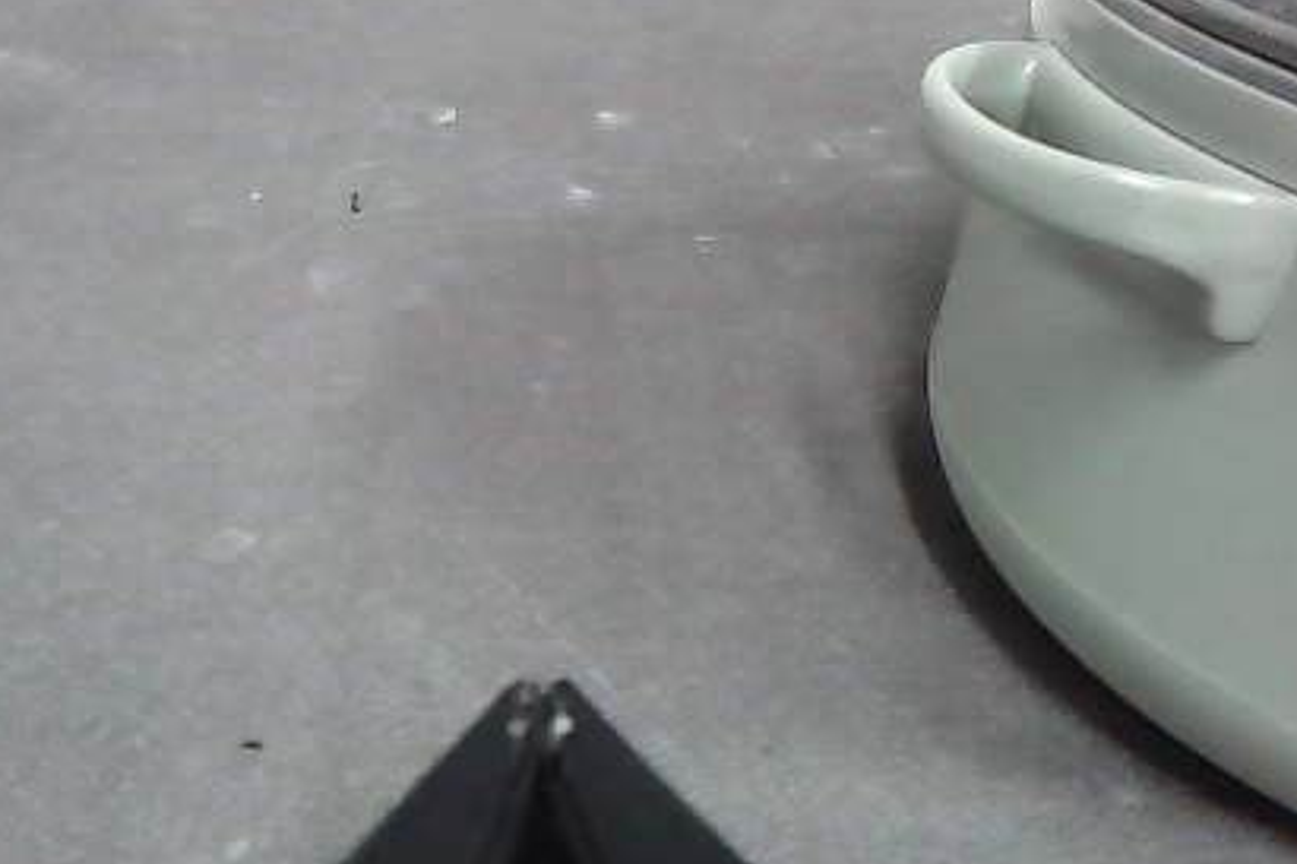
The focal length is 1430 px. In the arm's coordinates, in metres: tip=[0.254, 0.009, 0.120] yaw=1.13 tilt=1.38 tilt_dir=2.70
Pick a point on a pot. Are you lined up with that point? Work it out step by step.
Pot: at (1228, 343)
Where the gripper would land if it went straight down: below the picture
Offset right in the picture ≈ 0.108 m
Offset up in the picture ≈ 0.103 m
Picture right, in the arm's axes = (cos(yaw), sin(yaw)) = (cos(1.13), sin(1.13)) = (0.427, 0.904)
Picture up, in the arm's axes = (-sin(yaw), cos(yaw)) = (-0.904, 0.427)
Move = offset right * picture right + offset up * picture up = 0.108 * (0.427, 0.904) + 0.103 * (-0.904, 0.427) = (-0.047, 0.142) m
Target = tip + move = (0.254, 0.009) + (-0.047, 0.142) = (0.207, 0.151) m
Distance to move = sqrt((-0.047)^2 + 0.142^2) = 0.150 m
Lined up (within 0.02 m)? 0.150 >= 0.02, so no
